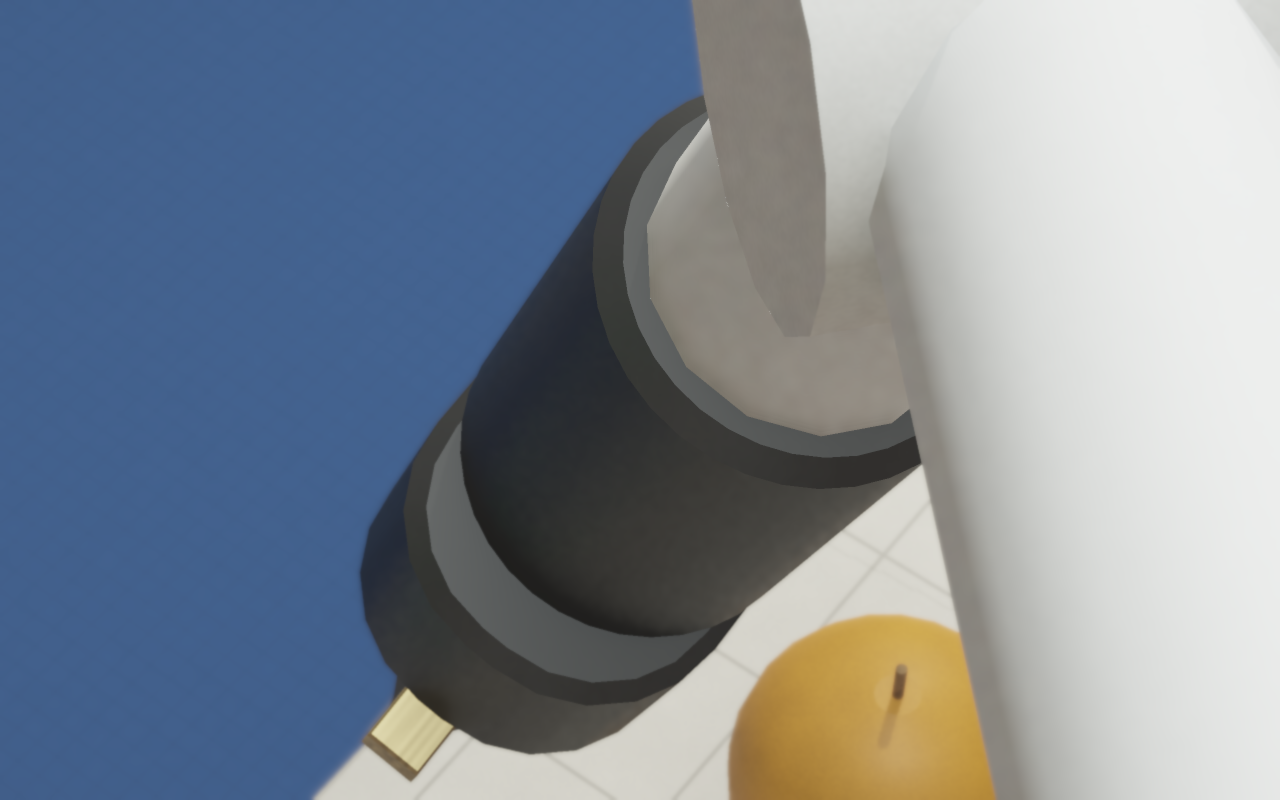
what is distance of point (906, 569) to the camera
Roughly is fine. 0.73 meters
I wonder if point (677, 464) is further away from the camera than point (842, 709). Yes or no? No
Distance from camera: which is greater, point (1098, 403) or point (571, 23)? Point (571, 23)
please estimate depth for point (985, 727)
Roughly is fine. 0.23 meters
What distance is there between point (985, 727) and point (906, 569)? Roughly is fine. 0.50 meters
